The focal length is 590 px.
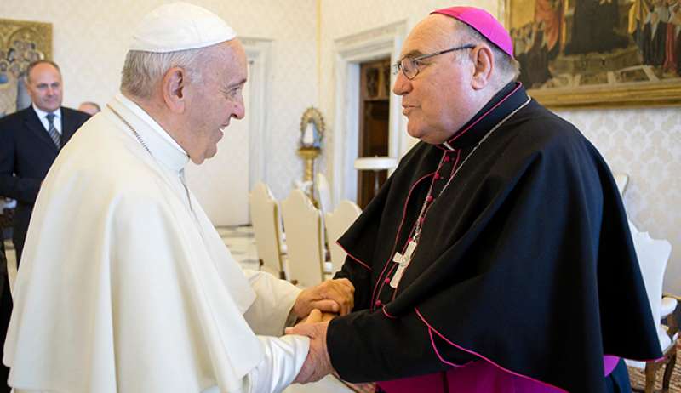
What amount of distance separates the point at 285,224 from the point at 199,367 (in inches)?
121

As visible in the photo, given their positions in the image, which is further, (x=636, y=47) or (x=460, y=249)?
(x=636, y=47)

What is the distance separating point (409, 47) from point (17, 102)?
736 cm

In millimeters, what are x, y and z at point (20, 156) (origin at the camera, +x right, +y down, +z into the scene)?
(-2057, -254, 3814)

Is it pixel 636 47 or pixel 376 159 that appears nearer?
pixel 636 47

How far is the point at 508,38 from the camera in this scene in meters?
1.71

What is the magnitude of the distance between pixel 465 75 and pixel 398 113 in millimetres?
5994

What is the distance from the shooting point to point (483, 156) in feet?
5.47

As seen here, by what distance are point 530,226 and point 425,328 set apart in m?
0.35

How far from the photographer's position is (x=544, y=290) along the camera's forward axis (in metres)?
1.40

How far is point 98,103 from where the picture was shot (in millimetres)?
8195

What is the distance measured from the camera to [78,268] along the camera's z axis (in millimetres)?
1309

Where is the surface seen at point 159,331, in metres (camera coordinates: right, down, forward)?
(-0.38, 0.29, 1.26)

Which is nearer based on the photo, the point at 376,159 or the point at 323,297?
the point at 323,297

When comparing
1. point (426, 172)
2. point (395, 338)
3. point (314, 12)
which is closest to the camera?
point (395, 338)

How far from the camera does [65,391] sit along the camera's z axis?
1320 mm

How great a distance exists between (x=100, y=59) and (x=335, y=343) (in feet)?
25.2

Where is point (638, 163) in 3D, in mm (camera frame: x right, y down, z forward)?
(2468, -272, 4930)

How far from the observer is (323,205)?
218 inches

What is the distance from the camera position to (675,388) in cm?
347

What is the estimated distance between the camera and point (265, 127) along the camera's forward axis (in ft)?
31.0

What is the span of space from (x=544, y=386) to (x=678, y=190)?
12.5 feet

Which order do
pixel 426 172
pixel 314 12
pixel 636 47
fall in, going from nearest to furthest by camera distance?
pixel 426 172 < pixel 636 47 < pixel 314 12
